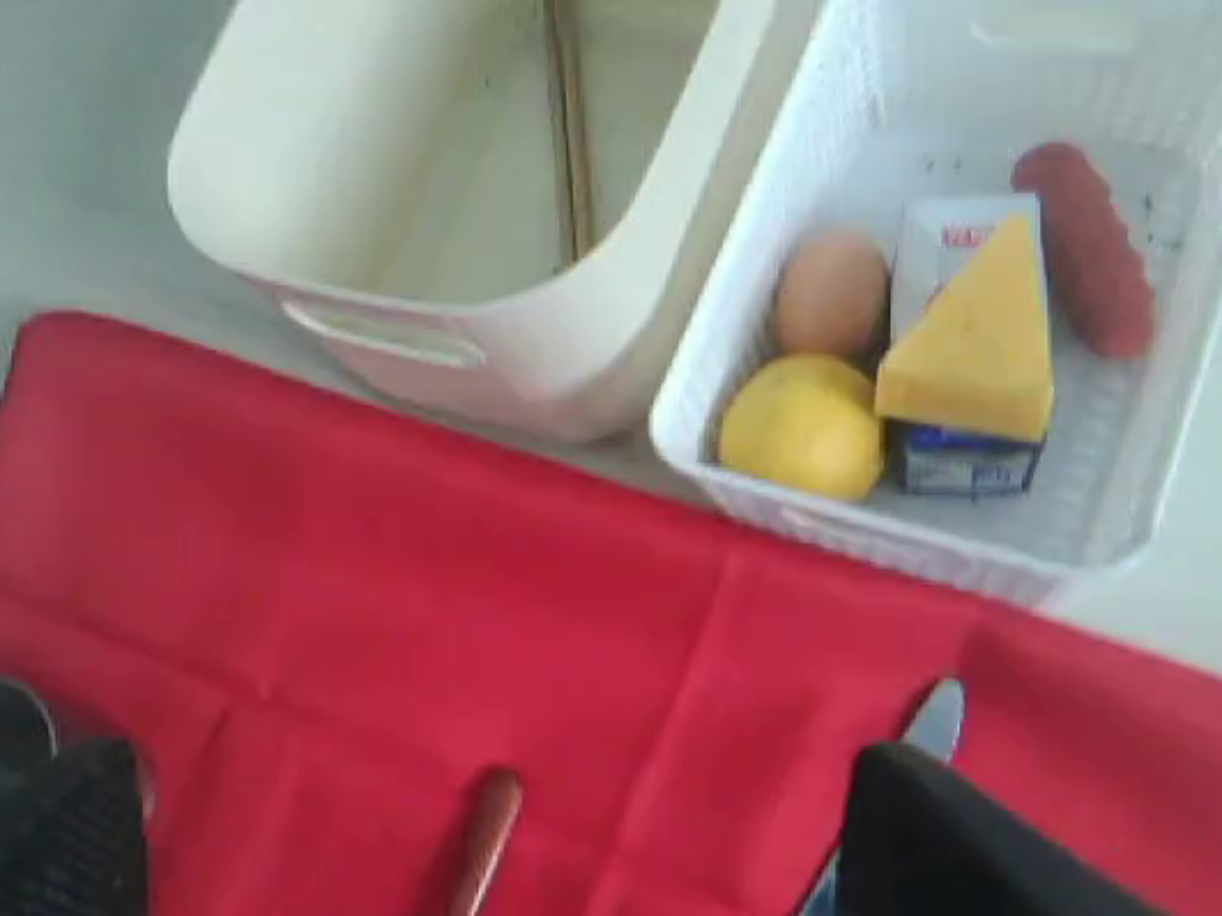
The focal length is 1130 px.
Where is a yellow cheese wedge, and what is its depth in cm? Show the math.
Pixel: (970, 369)
Endpoints: (958, 430), (992, 235)
Apparent span = √((992 - 958)² + (430 - 235)²) = 198 px
Actual span ≈ 6.2 cm
Distance from the camera = focal length × actual span / apparent span = 1130 × 6.2 / 198 = 35.4 cm
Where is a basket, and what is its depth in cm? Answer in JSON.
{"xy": [919, 97], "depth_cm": 46.7}
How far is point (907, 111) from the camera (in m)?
0.474
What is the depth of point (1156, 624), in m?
0.390
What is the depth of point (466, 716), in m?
0.447
